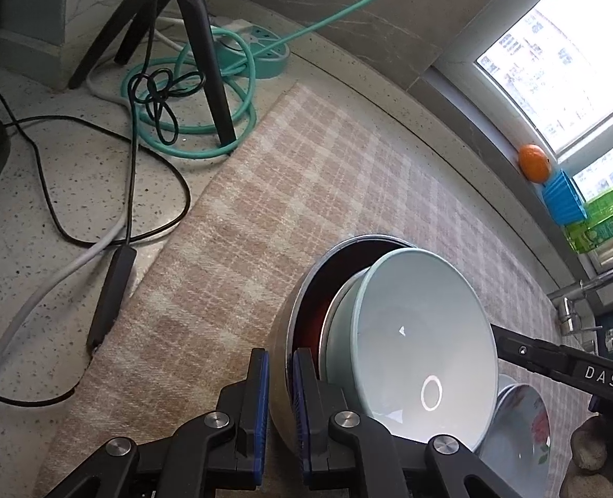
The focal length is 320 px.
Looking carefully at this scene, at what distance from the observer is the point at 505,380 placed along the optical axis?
24.4 centimetres

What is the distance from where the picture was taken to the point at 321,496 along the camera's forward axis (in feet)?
0.542

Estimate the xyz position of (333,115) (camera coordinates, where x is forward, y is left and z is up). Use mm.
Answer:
(337, -32, 150)

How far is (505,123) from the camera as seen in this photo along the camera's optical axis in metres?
0.517

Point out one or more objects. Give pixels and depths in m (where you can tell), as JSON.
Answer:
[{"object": "black tripod", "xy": [203, 43], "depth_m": 0.197}, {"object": "speckled stone counter", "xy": [27, 220], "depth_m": 0.171}, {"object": "steel bowl", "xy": [286, 345], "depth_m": 0.118}, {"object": "pale blue-green bowl", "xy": [417, 345], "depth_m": 0.166}, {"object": "coiled teal cable", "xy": [192, 100]}]

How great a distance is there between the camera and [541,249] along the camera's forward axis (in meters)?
0.556

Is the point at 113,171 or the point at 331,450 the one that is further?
the point at 113,171

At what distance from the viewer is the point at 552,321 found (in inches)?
17.34

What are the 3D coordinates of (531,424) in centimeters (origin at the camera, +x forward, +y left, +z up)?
(23.4, -24.0, -17.3)

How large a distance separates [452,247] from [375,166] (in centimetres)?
12.6

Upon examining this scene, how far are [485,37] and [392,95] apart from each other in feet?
0.780

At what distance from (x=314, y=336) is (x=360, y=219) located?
16.5 cm

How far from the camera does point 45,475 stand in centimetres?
9.4

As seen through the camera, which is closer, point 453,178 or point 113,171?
point 113,171

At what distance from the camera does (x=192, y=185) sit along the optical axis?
0.253 m

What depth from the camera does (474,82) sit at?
1.596 feet

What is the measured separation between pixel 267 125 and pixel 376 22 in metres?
0.284

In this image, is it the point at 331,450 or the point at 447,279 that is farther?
the point at 447,279
